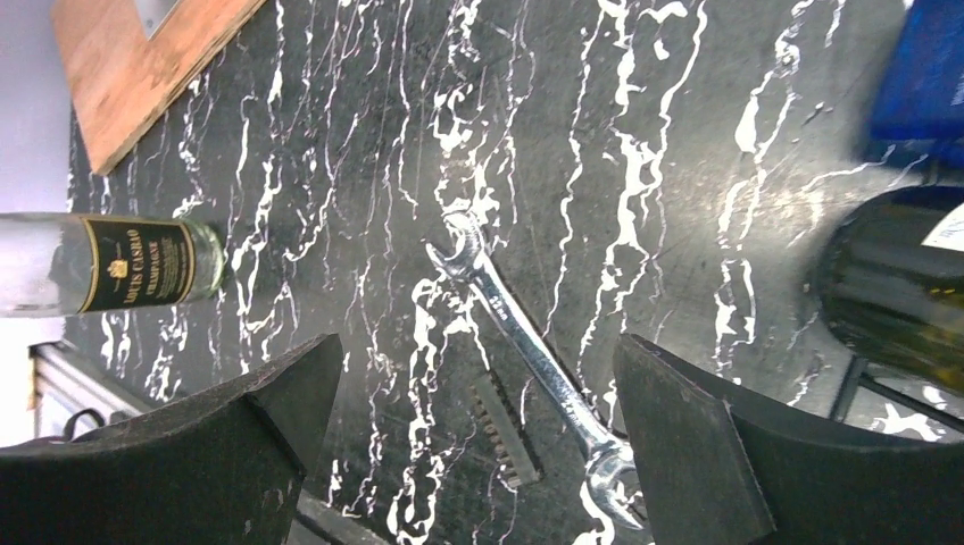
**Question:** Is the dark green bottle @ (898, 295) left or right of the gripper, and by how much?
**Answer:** Close to 15.4cm to the right.

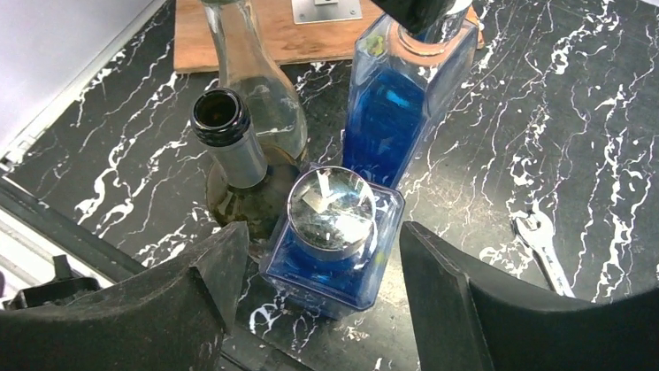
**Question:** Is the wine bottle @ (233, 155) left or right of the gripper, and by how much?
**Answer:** Close to 4.1cm to the left.

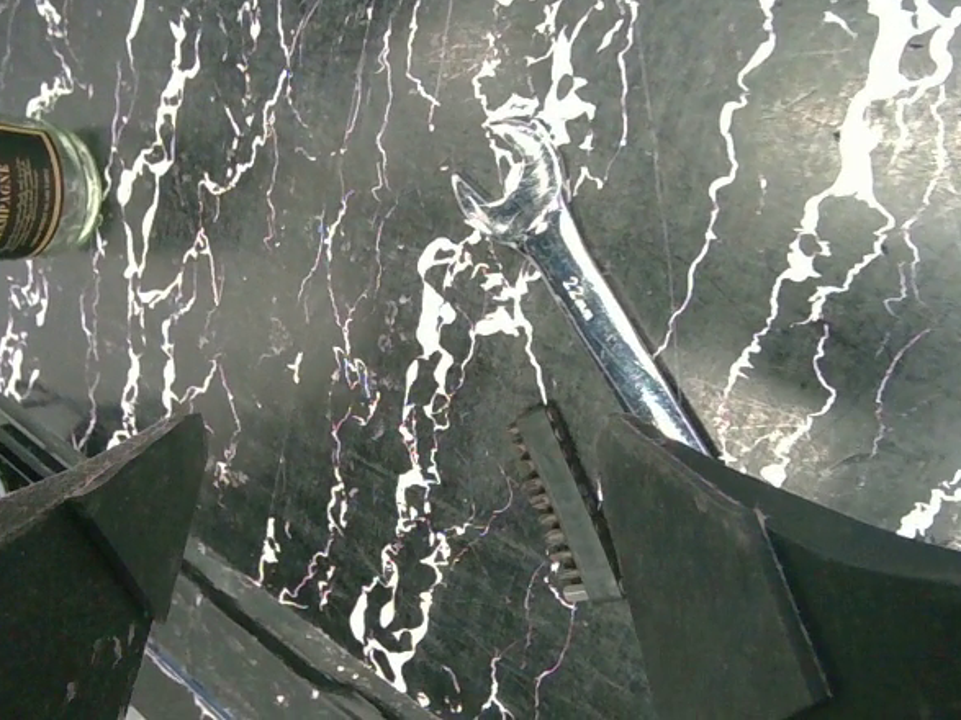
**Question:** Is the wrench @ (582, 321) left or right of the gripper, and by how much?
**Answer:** Close to 7.2cm to the right.

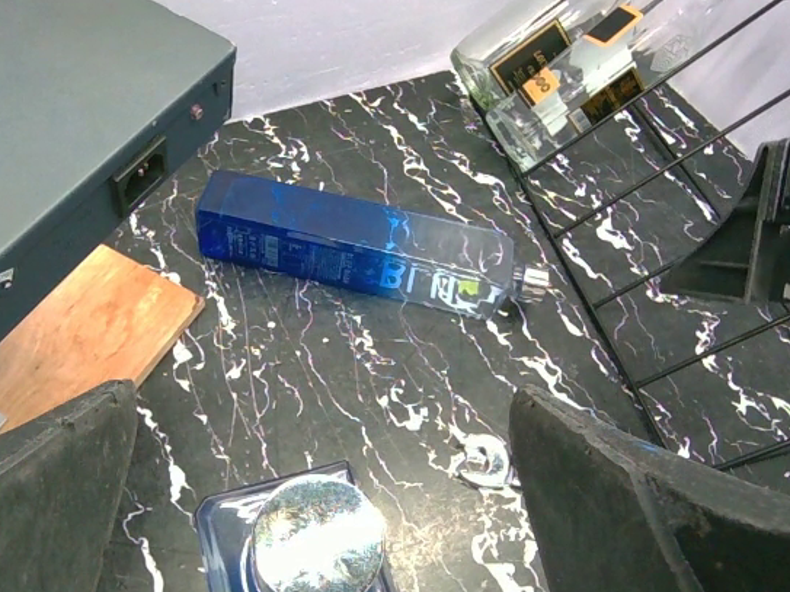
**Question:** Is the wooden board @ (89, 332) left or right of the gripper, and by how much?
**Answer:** Close to 19.6cm to the left.

